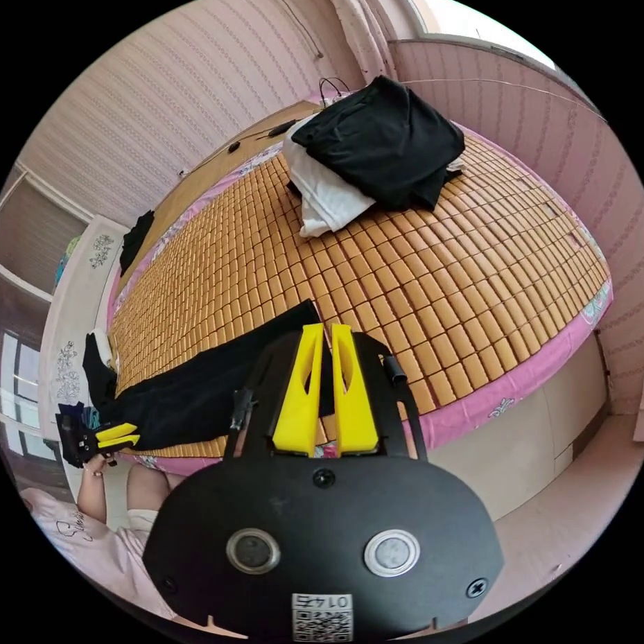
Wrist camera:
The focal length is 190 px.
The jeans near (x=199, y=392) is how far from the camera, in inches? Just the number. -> 14.3
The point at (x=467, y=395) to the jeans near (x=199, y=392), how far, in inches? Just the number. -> 19.3
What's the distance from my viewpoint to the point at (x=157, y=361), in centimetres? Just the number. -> 48.3
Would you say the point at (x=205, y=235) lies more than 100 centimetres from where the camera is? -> No
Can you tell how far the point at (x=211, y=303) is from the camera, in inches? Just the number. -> 16.9
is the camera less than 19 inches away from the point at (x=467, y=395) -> Yes
